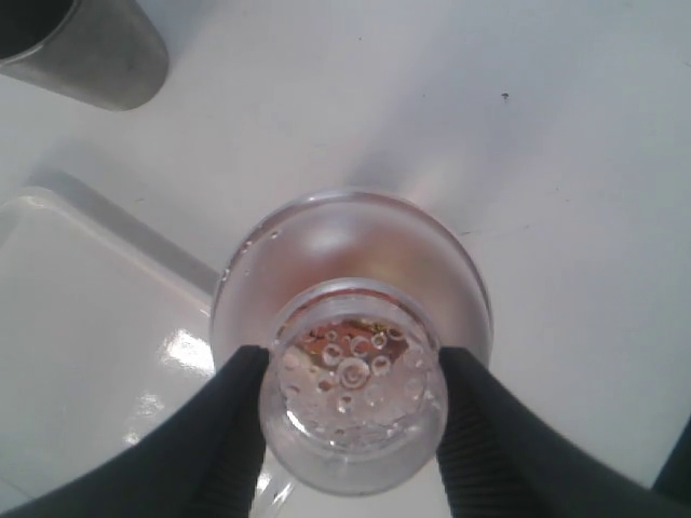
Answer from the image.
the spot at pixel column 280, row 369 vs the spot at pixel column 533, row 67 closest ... spot at pixel column 280, row 369
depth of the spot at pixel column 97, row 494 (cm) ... 6.3
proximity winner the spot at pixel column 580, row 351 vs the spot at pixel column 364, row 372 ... spot at pixel column 364, row 372
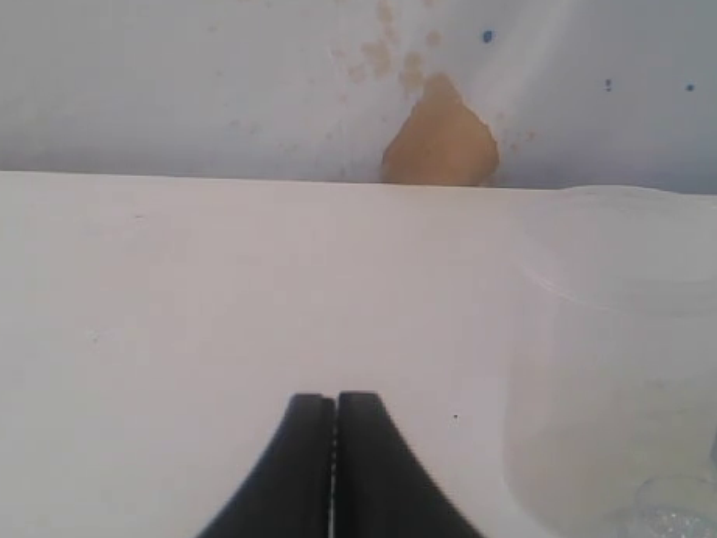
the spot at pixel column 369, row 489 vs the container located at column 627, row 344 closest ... spot at pixel column 369, row 489
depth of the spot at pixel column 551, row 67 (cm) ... 69.3
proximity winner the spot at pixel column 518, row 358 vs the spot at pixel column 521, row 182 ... spot at pixel column 518, row 358
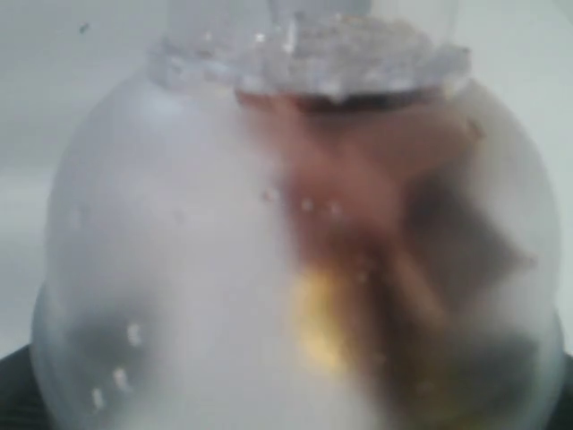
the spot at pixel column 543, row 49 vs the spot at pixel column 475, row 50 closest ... spot at pixel column 543, row 49
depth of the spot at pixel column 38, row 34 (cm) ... 41.9
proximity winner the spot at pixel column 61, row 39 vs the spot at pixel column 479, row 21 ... spot at pixel column 479, row 21
